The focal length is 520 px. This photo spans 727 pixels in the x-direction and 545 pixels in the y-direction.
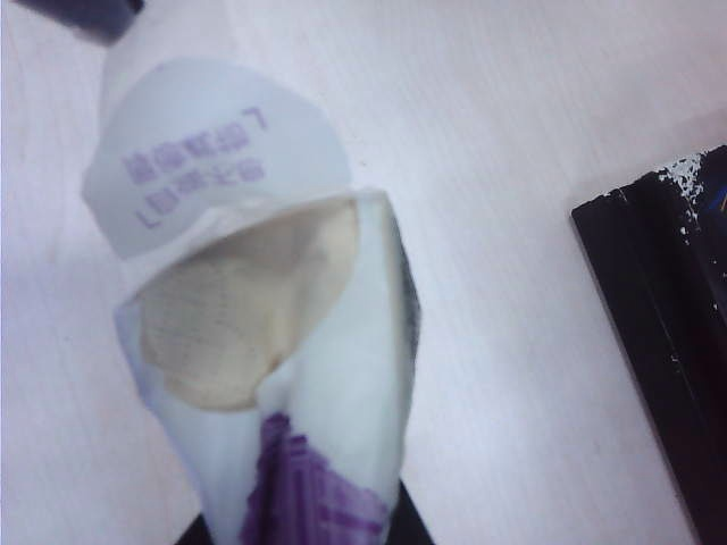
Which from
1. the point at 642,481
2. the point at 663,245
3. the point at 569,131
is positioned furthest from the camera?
the point at 569,131

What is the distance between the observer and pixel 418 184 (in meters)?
0.239

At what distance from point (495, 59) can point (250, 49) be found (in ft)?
0.384

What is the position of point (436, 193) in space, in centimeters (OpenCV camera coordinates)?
(3.1, -3.6, 23.9)

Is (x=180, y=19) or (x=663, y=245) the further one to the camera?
(x=180, y=19)

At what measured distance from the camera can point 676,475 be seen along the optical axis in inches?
8.75

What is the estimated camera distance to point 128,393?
217mm

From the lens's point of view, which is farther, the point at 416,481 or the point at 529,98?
the point at 529,98

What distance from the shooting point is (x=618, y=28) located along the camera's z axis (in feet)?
0.845

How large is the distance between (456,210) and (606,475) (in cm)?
13.3

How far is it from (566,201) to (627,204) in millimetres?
33

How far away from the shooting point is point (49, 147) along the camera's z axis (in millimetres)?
230

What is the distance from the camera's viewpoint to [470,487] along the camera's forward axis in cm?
22.1

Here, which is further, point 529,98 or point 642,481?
point 529,98

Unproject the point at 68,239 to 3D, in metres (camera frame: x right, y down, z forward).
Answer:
(-0.130, -0.014, 0.225)

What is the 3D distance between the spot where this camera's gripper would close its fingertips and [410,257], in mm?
147

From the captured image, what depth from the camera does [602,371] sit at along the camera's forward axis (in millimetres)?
232

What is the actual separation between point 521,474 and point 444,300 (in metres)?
0.081

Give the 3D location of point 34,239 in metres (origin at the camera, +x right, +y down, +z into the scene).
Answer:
(-0.145, -0.014, 0.224)

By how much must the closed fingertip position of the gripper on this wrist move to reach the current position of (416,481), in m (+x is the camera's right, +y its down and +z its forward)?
(0.029, 0.053, 0.124)

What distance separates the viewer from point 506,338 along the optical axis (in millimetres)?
231

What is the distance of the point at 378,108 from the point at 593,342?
0.478ft

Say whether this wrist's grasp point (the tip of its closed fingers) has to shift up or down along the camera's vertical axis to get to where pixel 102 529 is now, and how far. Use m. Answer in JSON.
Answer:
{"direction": "down", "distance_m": 0.067}

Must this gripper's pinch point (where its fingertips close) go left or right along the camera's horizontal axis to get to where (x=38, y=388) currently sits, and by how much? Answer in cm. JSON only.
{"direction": "left", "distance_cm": 12.8}

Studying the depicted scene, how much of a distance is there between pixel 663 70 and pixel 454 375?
18.2 centimetres

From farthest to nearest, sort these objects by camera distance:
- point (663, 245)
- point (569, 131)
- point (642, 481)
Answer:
point (569, 131)
point (642, 481)
point (663, 245)

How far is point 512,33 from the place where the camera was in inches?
9.98
